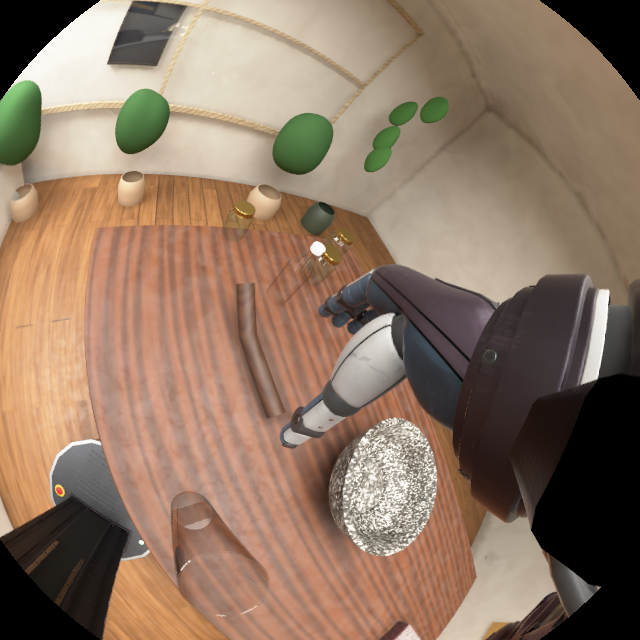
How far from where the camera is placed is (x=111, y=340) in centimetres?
34.3

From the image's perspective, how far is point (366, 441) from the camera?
0.439 meters

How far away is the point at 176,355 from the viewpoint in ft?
1.389

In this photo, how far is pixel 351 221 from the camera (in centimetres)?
303.9

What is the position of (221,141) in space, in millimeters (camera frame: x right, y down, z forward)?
(-860, -1558, 1496)

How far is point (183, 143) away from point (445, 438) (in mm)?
3880

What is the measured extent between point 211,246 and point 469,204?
10.010ft

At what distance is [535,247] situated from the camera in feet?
5.822

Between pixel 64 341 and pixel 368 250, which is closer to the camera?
pixel 64 341

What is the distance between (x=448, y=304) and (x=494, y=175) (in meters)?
3.355

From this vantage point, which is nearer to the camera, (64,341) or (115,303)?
(115,303)

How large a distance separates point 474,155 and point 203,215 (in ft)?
10.695

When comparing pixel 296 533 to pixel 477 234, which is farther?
pixel 477 234

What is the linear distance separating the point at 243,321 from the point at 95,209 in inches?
68.82

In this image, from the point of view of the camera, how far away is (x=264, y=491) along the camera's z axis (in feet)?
1.285

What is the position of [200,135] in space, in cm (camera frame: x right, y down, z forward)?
(-100.0, -154.4, 134.3)

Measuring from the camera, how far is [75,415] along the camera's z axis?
1.957 ft

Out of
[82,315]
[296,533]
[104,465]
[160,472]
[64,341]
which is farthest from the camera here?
[82,315]

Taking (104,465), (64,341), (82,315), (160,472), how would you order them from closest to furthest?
(160,472)
(104,465)
(64,341)
(82,315)

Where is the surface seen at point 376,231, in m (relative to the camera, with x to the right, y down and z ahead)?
(0.884, -1.385, 3.410)

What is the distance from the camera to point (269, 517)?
364 mm

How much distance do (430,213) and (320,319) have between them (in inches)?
113.95

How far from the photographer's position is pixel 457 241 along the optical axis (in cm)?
252.0
